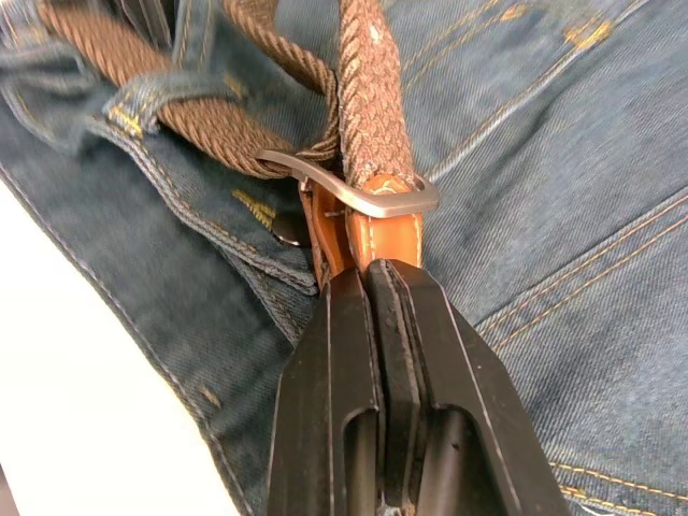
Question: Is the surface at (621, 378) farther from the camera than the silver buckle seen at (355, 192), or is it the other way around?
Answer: The more distant is the surface at (621, 378).

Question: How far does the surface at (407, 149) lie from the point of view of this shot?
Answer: The camera is 10.4 centimetres from the surface at (407, 149).

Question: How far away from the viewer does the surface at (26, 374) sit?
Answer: I'd say 15.5 centimetres.

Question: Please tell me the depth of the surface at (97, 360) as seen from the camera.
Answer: Roughly 15.5 centimetres.

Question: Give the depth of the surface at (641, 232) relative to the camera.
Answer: The surface at (641, 232) sits about 15.1 centimetres away.

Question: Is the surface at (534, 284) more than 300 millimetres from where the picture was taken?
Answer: no

